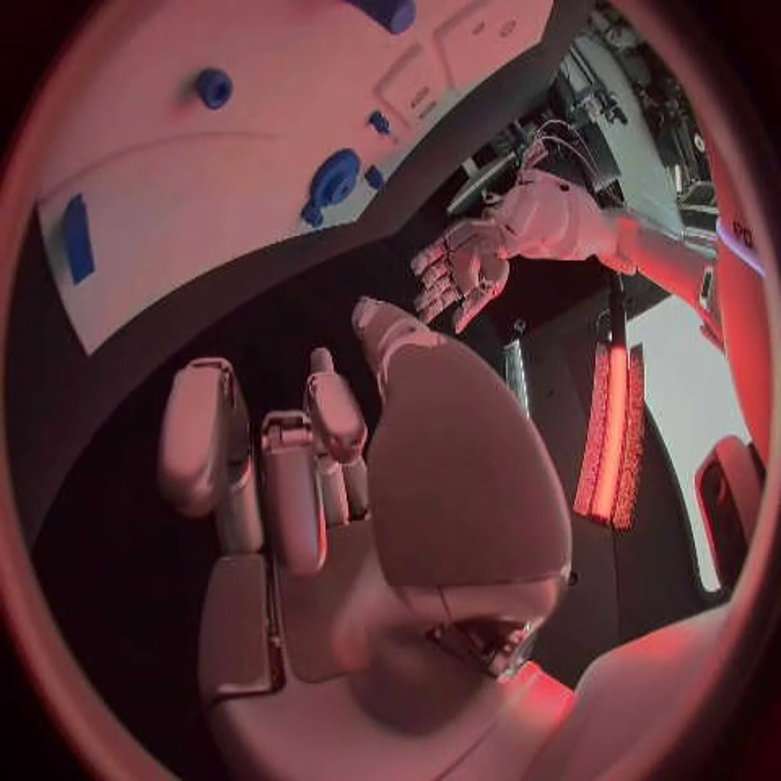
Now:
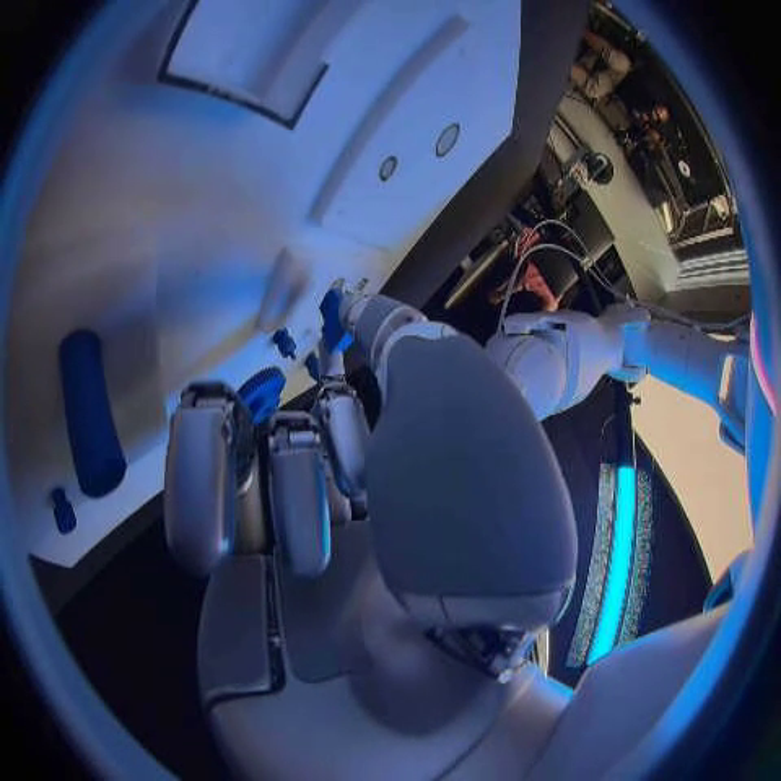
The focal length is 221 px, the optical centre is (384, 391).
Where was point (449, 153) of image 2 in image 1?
[502, 42]
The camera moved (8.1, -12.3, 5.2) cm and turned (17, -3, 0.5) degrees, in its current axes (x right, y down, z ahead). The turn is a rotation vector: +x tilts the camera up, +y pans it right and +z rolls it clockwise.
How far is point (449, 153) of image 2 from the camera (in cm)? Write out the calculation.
Match in image 1: (502, 42)
Lens distortion: too large to triangulate
Estimated depth ≈ 11.2 cm
